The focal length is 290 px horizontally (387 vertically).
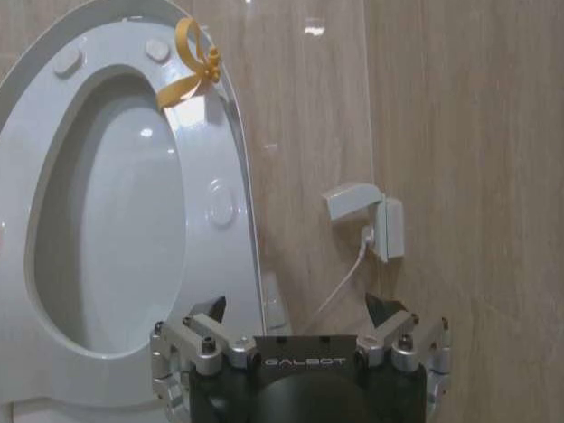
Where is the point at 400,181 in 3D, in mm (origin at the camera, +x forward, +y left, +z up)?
(578, -238, 45)

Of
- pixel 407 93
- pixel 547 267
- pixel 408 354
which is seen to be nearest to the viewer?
pixel 408 354

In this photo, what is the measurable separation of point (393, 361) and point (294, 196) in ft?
1.712

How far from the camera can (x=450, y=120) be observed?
41.0 centimetres

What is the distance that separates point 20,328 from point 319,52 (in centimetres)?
62.1

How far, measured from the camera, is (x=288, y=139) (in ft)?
2.108

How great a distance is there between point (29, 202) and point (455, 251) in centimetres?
58.7

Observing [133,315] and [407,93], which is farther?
[407,93]

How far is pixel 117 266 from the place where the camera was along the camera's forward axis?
16.86 inches

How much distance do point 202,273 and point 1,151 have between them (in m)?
0.313

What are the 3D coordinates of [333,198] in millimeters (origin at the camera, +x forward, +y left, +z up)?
(597, -106, 20)

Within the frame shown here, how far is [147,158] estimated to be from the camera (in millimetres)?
443

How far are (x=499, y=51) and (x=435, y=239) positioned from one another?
230 millimetres

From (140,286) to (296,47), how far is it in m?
0.484

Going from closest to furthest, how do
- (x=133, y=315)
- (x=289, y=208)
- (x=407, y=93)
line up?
(x=133, y=315) → (x=407, y=93) → (x=289, y=208)

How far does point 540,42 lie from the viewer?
0.882 feet

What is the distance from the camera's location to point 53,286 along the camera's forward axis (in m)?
0.387

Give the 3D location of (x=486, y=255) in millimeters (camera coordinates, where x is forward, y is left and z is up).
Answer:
(359, -258, -41)

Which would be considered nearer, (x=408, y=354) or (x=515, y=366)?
(x=408, y=354)

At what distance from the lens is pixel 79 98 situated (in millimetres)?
421

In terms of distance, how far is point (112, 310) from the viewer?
420 mm

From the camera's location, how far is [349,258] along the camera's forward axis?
63.8 centimetres

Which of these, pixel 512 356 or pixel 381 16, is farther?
pixel 381 16
